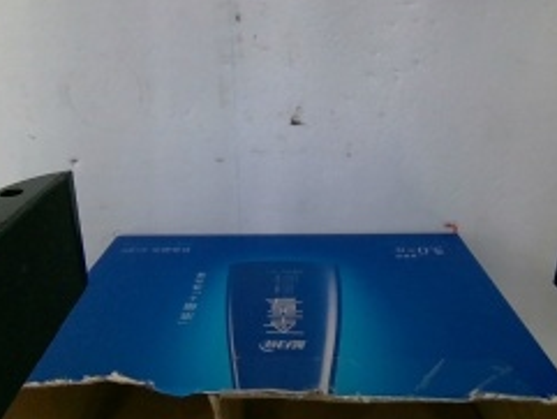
Tell which is farther away: the blue carton at (294,311) or the spot at (227,123). spot at (227,123)
Would the spot at (444,158) be more than 100mm from the camera in this shot? Yes or no? yes
farther from camera: the spot at (396,415) or the spot at (544,413)? spot at (396,415)
How much extra distance from the camera does the spot at (532,228) have compared with the spot at (387,304)? Give it in millimetres. 86
What is the direct line distance between the blue carton at (294,311) and the spot at (396,415)? Give it in millimetres. 117
Say how far the spot at (227,123) is from the spot at (444,158). Give it in millimetres. 149
